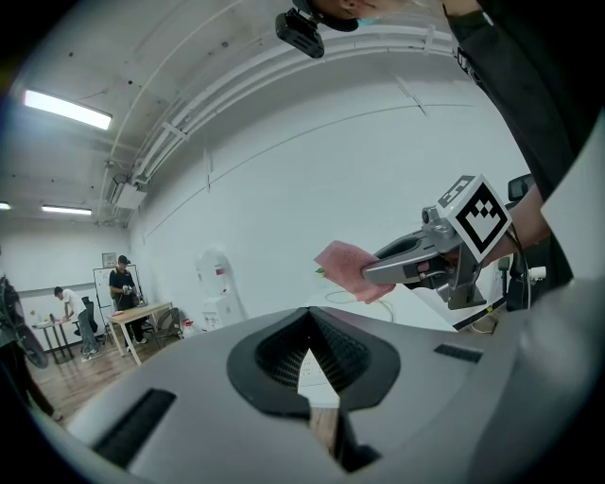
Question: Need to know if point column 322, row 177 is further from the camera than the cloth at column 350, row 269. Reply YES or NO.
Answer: YES

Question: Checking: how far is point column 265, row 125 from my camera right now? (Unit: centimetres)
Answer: roughly 129.4 centimetres

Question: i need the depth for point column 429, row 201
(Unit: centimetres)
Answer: roughly 89.8 centimetres

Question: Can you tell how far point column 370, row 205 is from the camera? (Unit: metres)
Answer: roughly 1.037 metres

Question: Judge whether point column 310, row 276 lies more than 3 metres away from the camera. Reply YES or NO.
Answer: NO

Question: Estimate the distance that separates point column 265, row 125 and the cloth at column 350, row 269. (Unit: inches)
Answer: roughly 70.2 inches

